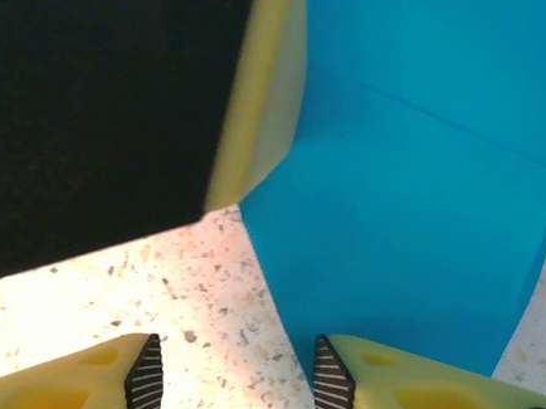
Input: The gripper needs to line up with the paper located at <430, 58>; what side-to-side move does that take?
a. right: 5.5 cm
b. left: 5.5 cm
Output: a
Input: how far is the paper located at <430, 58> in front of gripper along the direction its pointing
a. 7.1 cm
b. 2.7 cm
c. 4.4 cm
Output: a
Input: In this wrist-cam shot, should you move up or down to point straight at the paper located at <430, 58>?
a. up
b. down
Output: a
